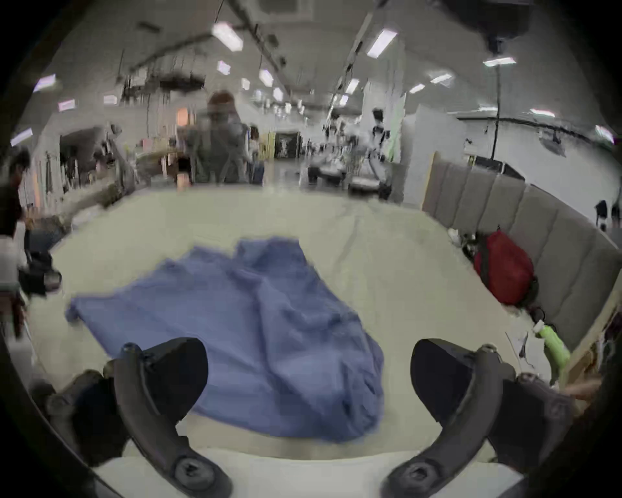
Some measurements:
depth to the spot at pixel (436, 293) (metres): 0.368
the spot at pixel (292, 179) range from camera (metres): 3.793
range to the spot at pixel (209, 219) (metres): 0.583
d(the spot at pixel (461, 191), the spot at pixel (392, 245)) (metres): 0.527
